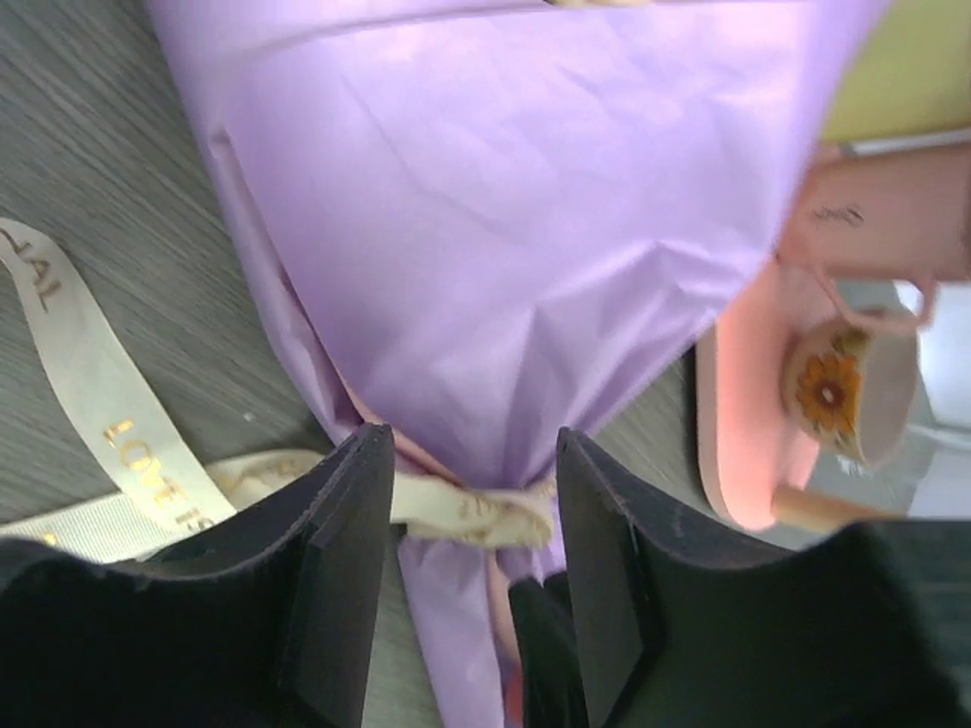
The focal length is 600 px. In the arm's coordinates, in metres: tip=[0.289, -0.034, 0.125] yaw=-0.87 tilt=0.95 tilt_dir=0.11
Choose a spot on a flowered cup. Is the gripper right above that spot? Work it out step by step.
Flowered cup: at (851, 375)
Where the gripper would land: (339, 396)
Offset right in the picture ≈ 0.328 m
Offset up in the picture ≈ -0.016 m (measured parallel to the ground, though from here the point appears above the landing spot)
Picture right, in the arm's axes = (cos(yaw), sin(yaw)) = (cos(-0.87), sin(-0.87)) = (0.645, -0.764)
Picture up, in the arm's axes = (-sin(yaw), cos(yaw)) = (0.764, 0.645)
Move = offset right × picture right + offset up × picture up = 0.328 × (0.645, -0.764) + (-0.016) × (0.764, 0.645) = (0.199, -0.261) m
Goal = tip + move = (0.289, -0.034) + (0.199, -0.261) = (0.488, -0.295) m
Distance to move = √(0.199² + (-0.261)²) = 0.328 m
Lined up (within 0.02 m)? 0.328 ≥ 0.02, so no
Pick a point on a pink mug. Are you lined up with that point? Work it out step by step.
Pink mug: at (885, 216)
Where the gripper would land: (339, 396)
Offset right in the picture ≈ 0.303 m
Offset up in the picture ≈ 0.080 m
Picture right, in the arm's axes = (cos(yaw), sin(yaw)) = (cos(-0.87), sin(-0.87)) = (0.645, -0.764)
Picture up, in the arm's axes = (-sin(yaw), cos(yaw)) = (0.764, 0.645)
Move = offset right × picture right + offset up × picture up = 0.303 × (0.645, -0.764) + 0.080 × (0.764, 0.645) = (0.257, -0.180) m
Goal = tip + move = (0.289, -0.034) + (0.257, -0.180) = (0.546, -0.214) m
Distance to move = √(0.257² + (-0.180)²) = 0.314 m
Lined up (within 0.02 m)? 0.314 ≥ 0.02, so no
